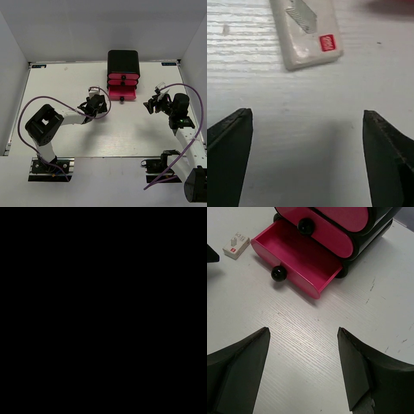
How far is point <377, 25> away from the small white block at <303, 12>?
53 millimeters

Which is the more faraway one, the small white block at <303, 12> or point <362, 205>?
Point <362, 205>

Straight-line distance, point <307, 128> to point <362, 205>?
58 millimeters

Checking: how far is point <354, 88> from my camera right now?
187 millimeters

